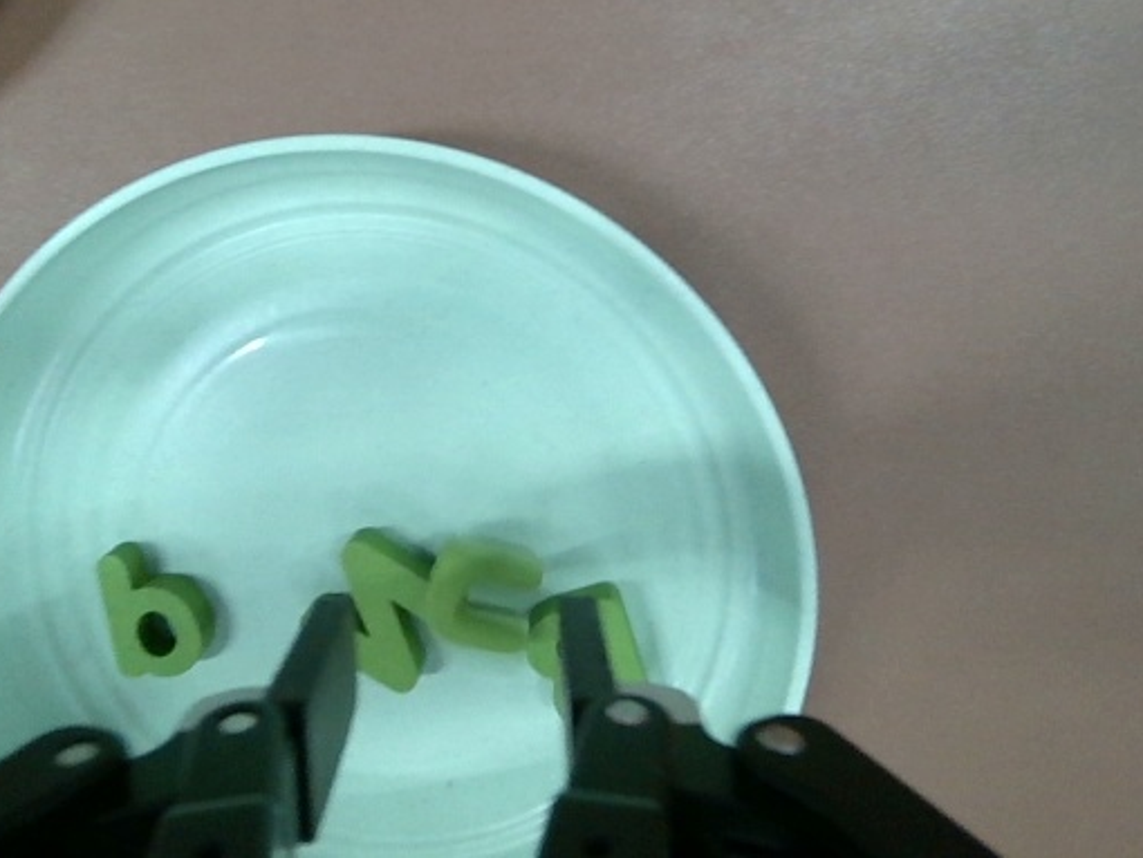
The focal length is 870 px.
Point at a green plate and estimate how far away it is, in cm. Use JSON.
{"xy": [294, 343], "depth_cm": 20.1}
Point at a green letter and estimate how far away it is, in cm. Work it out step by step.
Pixel: (160, 617)
Endpoints: (109, 617), (205, 597)
Apparent size = √((205 − 109)² + (617 − 597)²) = 98 px
Physical size ≈ 2.4 cm
Distance from the camera = focal length × physical size ÷ apparent size = 870 × 2.4 ÷ 98 = 21.3 cm
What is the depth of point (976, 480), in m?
0.200
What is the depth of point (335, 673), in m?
0.145
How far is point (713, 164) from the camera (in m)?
0.193
